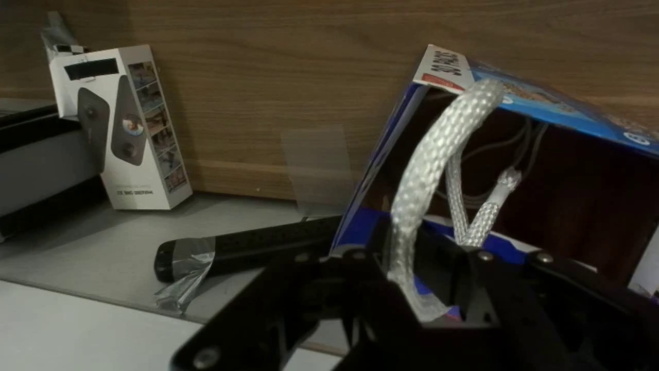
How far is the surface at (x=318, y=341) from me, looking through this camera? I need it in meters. 0.362 m
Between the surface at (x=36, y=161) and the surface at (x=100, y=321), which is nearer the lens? the surface at (x=100, y=321)
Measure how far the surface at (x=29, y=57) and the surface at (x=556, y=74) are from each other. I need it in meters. 0.756 m
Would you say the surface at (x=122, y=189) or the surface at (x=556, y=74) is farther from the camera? the surface at (x=122, y=189)
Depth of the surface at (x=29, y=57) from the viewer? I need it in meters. 0.603 m
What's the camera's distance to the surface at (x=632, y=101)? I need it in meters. 0.406 m
